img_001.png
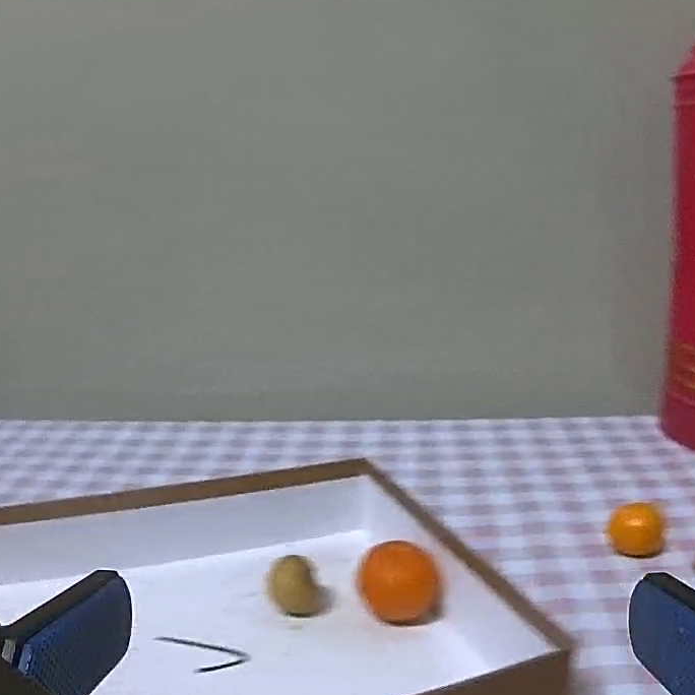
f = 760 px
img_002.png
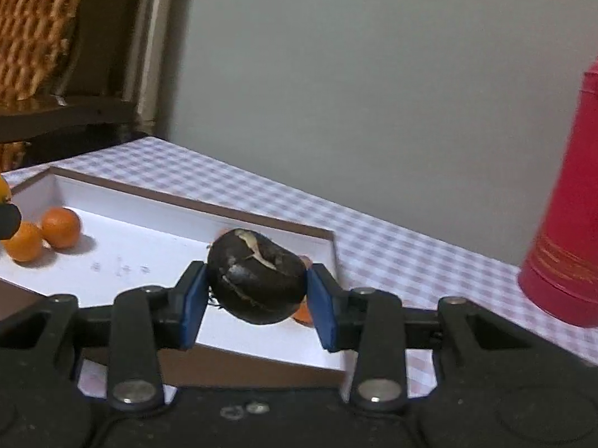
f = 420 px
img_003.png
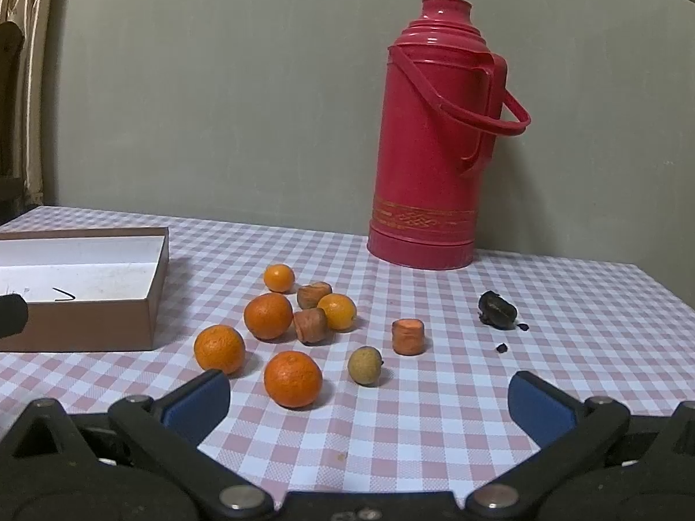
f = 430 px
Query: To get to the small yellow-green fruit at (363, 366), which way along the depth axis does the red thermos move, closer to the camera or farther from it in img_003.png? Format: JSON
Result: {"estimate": "closer"}
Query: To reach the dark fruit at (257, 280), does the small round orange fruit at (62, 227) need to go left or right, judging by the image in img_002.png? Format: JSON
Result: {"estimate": "right"}
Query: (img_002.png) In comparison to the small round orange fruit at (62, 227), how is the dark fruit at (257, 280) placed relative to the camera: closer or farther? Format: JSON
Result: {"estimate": "closer"}
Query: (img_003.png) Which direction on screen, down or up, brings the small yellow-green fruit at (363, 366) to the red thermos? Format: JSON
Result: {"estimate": "up"}
